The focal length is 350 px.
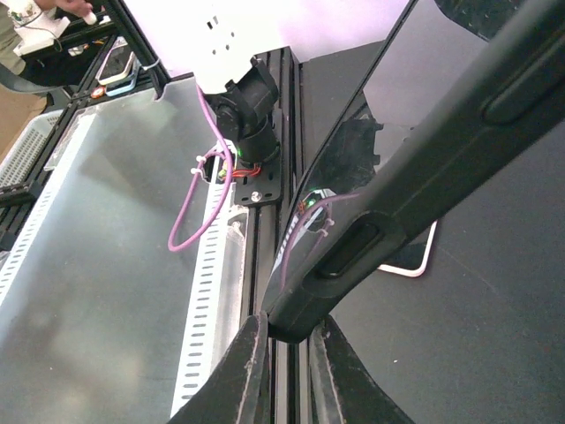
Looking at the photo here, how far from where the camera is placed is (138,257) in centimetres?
50.7

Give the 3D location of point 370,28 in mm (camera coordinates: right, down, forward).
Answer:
(184, -371, 690)

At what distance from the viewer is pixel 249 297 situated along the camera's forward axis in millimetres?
418

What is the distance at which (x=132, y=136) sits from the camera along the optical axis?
27.65 inches

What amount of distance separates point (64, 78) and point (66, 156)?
0.693 meters

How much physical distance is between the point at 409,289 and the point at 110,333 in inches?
14.72

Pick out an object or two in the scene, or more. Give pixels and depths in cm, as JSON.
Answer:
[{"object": "case", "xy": [353, 256], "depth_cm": 6.7}]

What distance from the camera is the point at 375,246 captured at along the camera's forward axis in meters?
0.063

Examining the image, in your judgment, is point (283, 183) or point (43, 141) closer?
point (283, 183)

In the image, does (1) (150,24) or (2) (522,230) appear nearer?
(2) (522,230)

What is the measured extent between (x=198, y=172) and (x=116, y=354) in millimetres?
289

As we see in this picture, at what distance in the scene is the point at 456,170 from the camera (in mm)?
49

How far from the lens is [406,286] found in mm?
370

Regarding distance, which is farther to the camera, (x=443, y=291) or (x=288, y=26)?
(x=288, y=26)

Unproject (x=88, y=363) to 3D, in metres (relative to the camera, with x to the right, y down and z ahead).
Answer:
(-0.239, 0.189, 0.430)

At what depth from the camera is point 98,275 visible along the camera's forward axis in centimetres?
51.1

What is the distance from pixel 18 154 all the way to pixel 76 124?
0.418m

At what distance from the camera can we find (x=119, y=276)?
49.6 cm
